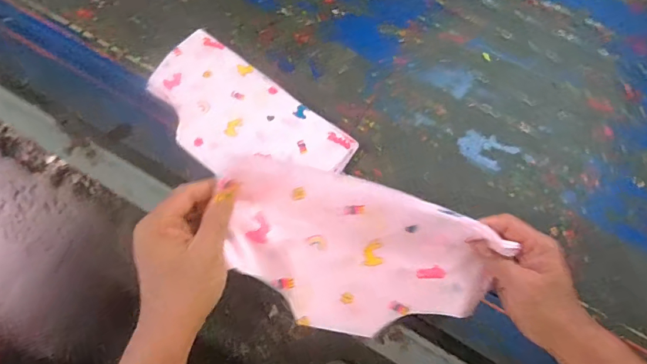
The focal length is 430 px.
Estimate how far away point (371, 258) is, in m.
0.41
